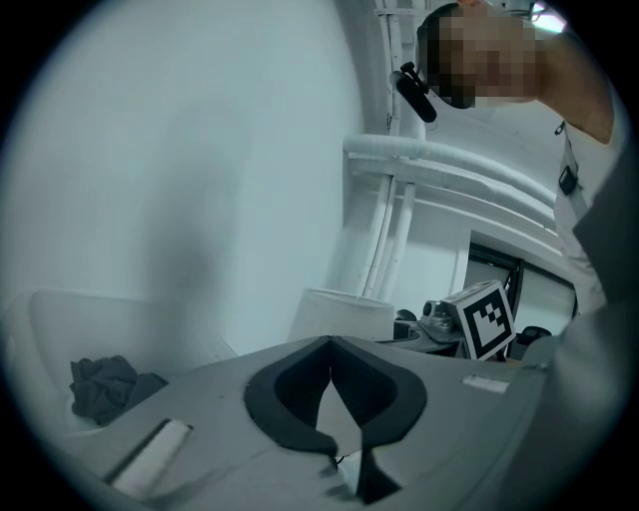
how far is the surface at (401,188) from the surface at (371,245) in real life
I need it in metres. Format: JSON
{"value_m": 0.593}
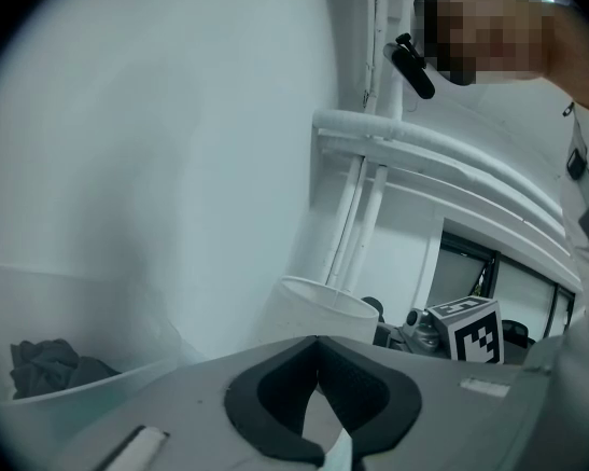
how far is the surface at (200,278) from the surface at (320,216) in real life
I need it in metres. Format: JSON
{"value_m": 1.081}
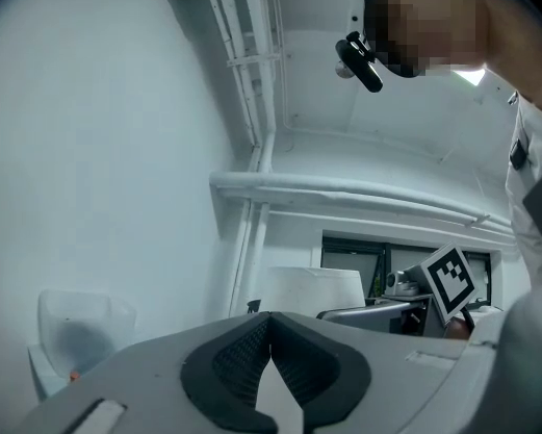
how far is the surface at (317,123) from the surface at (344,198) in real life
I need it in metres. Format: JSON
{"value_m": 1.331}
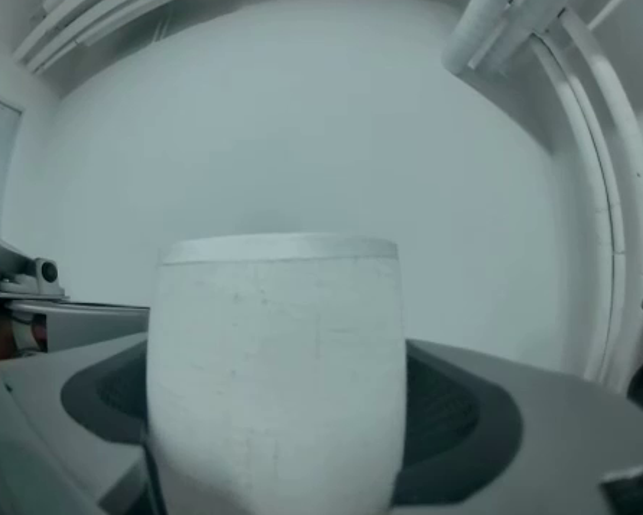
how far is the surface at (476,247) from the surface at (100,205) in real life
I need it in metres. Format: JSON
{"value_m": 1.726}
